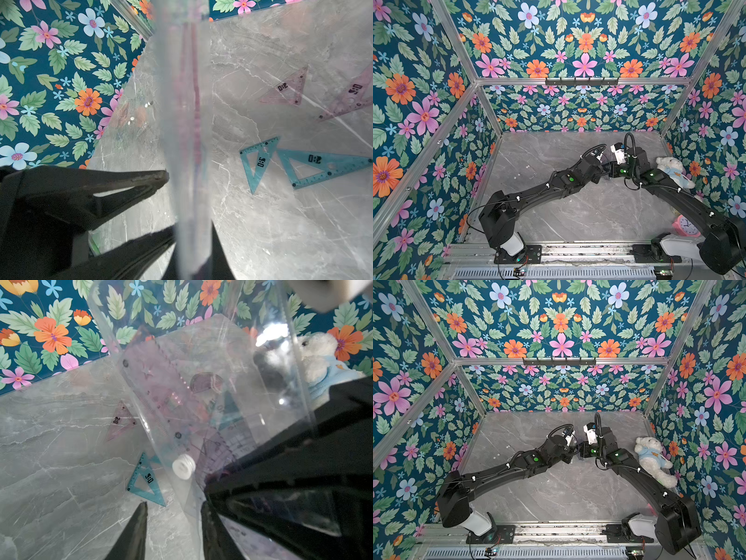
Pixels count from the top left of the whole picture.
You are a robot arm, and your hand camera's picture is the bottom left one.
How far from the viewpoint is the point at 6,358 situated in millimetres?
336

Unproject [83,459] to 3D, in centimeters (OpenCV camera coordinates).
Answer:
(-20.7, 7.3, 30.0)

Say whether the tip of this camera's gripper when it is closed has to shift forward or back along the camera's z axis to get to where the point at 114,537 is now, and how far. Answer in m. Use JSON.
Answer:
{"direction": "forward", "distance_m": 0.152}

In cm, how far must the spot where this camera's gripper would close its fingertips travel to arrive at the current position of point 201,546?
18.7

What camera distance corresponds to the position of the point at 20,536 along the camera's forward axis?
233 millimetres

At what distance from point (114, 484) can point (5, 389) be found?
385 mm

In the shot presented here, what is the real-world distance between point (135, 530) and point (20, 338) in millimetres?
490

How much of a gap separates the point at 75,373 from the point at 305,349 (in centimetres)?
58.1

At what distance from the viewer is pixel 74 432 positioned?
0.326 meters

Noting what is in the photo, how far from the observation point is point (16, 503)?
9.97 inches

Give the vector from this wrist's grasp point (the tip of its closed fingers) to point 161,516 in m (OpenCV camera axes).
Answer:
(-0.039, 0.105, 0.172)

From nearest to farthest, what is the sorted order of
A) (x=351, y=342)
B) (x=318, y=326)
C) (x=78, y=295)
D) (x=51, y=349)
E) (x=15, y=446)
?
1. (x=15, y=446)
2. (x=78, y=295)
3. (x=51, y=349)
4. (x=351, y=342)
5. (x=318, y=326)

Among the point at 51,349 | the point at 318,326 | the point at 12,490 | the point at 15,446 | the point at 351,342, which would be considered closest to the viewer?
the point at 12,490

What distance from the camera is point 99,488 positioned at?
278mm

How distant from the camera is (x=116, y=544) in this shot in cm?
6.2

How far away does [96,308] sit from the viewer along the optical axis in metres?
0.371

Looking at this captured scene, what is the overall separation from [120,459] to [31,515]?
6.36 inches

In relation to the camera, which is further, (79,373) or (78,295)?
(79,373)

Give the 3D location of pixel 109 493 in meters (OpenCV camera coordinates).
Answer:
(-0.141, 0.125, 0.276)

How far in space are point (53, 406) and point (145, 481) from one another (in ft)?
0.921

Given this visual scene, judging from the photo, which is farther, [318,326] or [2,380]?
[318,326]

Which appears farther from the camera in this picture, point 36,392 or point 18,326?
point 36,392

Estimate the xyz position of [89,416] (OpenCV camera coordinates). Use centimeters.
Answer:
(-22.4, -0.7, 34.7)

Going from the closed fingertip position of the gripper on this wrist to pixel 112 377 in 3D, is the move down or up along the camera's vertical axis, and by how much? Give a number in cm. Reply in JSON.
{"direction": "up", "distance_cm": 15.8}

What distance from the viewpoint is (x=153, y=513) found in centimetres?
26.8

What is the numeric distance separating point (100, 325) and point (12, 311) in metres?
0.167

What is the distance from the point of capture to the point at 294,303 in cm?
48.5
